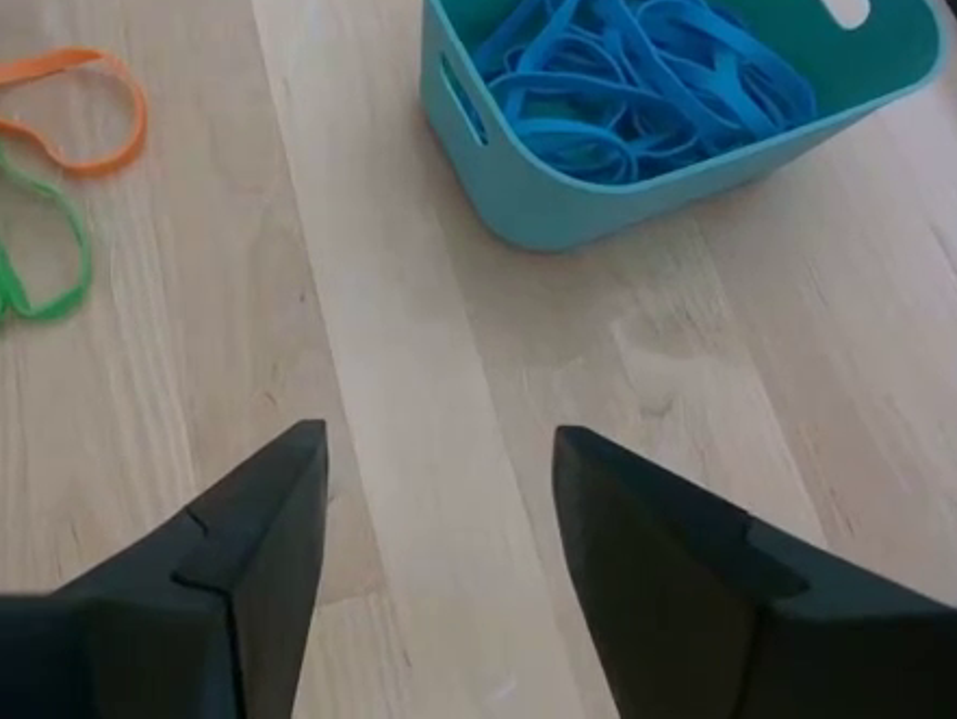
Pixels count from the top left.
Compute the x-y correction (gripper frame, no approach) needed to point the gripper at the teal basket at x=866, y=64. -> 0.154 metres right and 0.058 metres up
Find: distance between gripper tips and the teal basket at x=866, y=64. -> 0.227 metres
